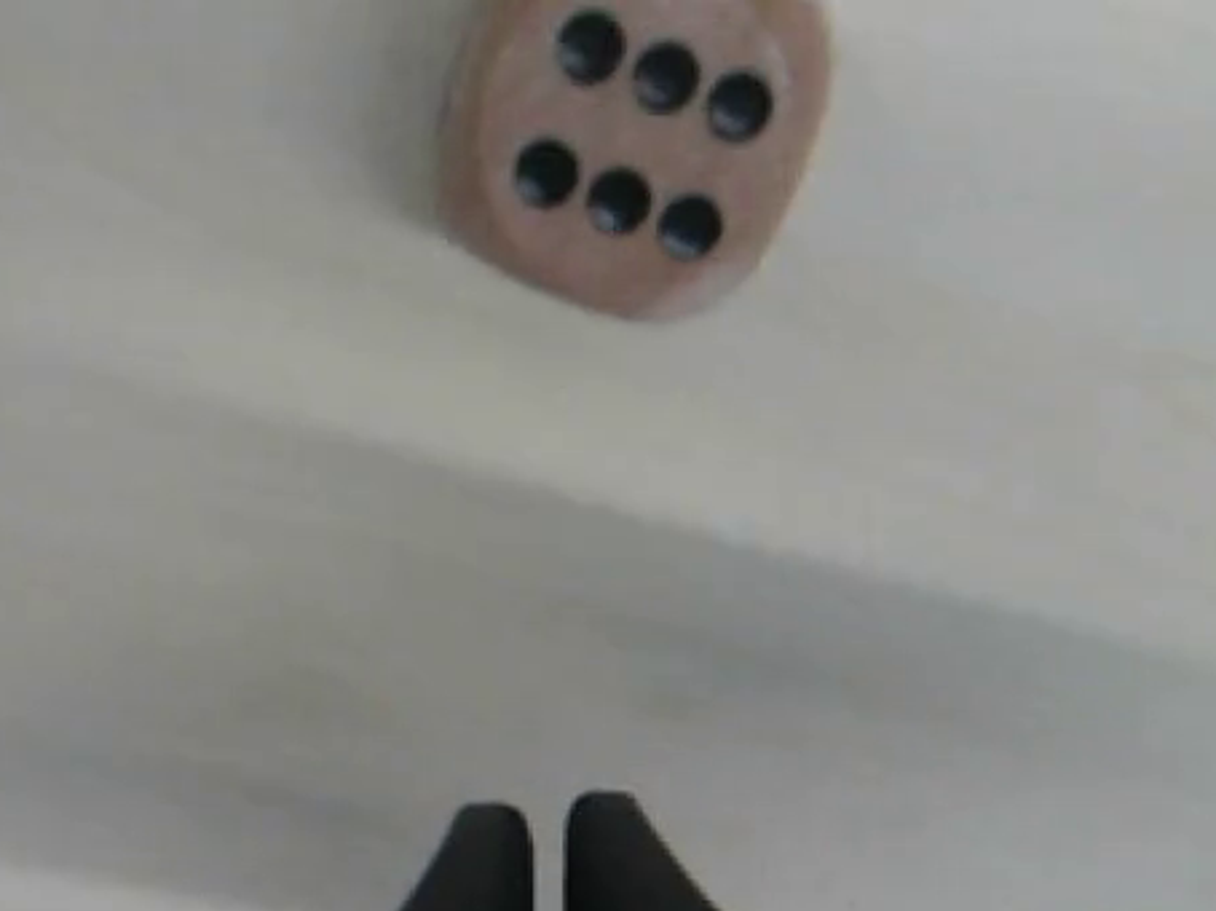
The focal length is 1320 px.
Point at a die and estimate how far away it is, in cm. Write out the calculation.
Pixel: (625, 140)
Opposite edges: (440, 159), (807, 159)
Apparent size = 807 − 440 = 367 px
Real size ≈ 3.0 cm
Depth = focal length × real size / apparent size = 1320 × 3.0 / 367 = 10.8 cm
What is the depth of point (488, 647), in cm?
15.6
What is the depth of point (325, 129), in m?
0.130
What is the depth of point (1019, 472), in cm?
14.9
